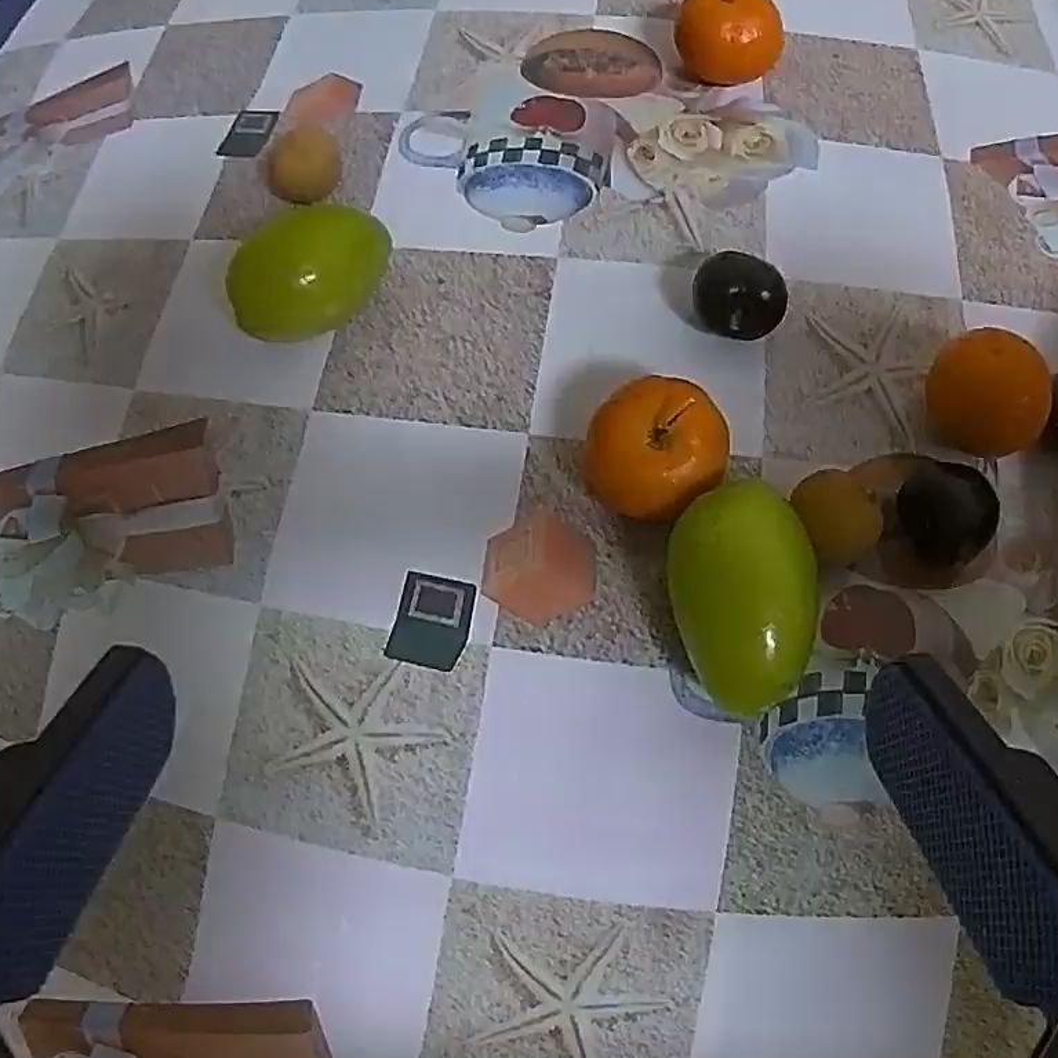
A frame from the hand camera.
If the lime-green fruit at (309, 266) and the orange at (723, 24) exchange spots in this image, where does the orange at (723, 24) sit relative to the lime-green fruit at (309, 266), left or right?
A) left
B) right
A

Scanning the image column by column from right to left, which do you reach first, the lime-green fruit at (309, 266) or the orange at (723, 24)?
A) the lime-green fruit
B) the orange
B

